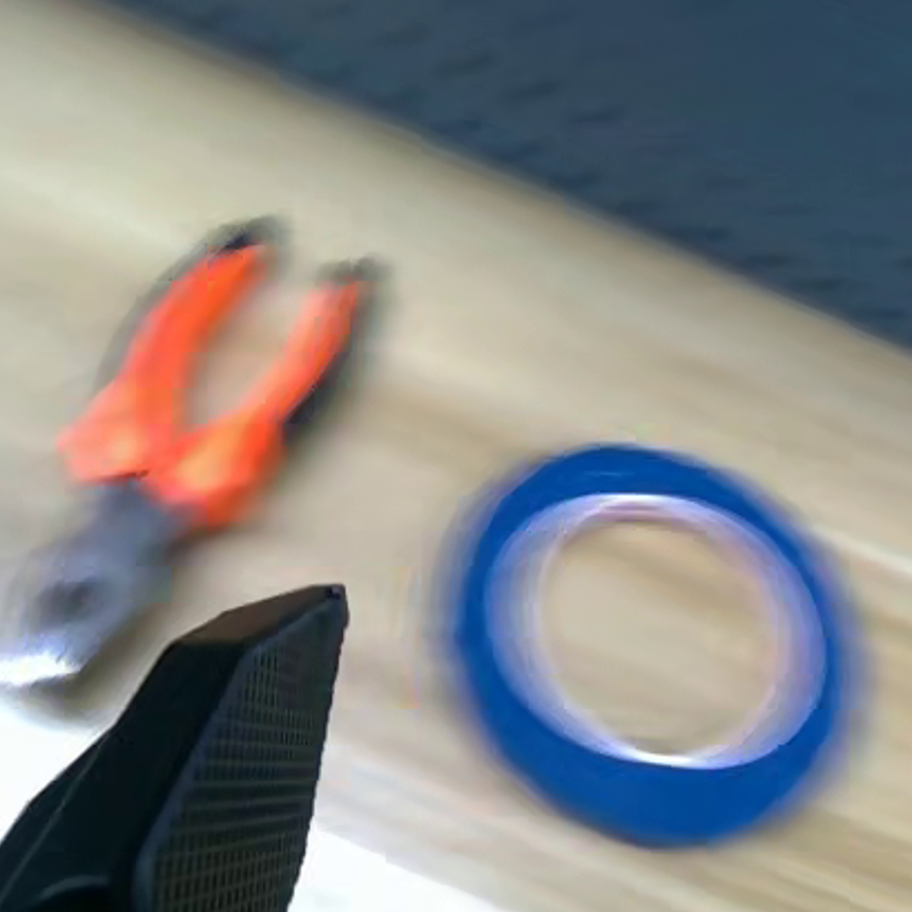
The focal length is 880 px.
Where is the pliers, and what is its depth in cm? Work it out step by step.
Position in the image: (170, 480)
Edges: (88, 408), (245, 515)
Apparent span = sqrt((245 - 88)^2 + (515 - 408)^2) = 190 px
Actual span ≈ 4.9 cm
Distance from the camera = focal length * actual span / apparent span = 880 * 4.9 / 190 = 22.7 cm
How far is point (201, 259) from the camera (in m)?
0.256
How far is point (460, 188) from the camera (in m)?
0.319
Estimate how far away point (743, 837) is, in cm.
21.2
